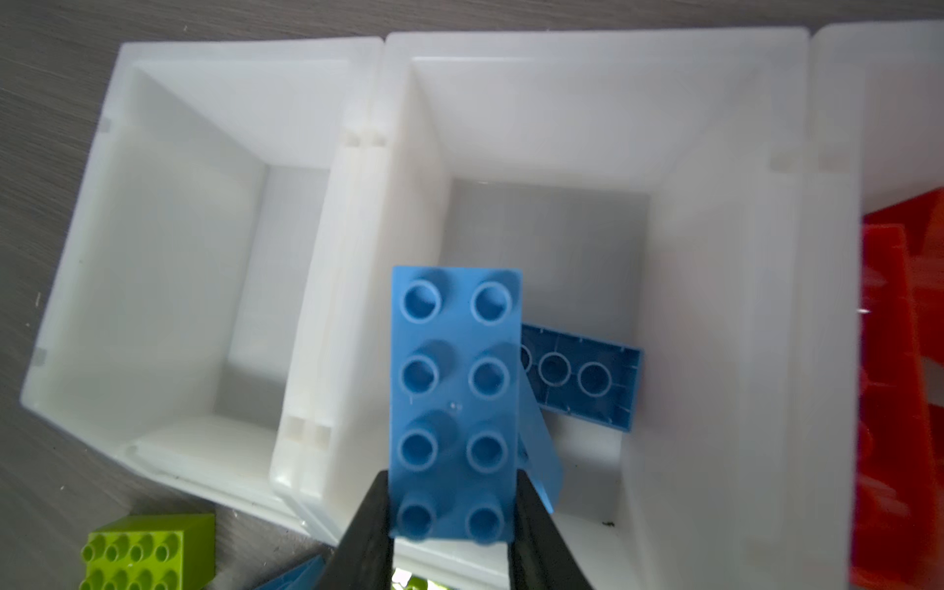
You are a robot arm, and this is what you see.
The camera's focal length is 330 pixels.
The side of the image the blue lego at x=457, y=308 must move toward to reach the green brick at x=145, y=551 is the left.
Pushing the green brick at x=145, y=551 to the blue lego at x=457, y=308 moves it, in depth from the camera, closer
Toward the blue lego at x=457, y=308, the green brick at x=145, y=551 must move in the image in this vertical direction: up.
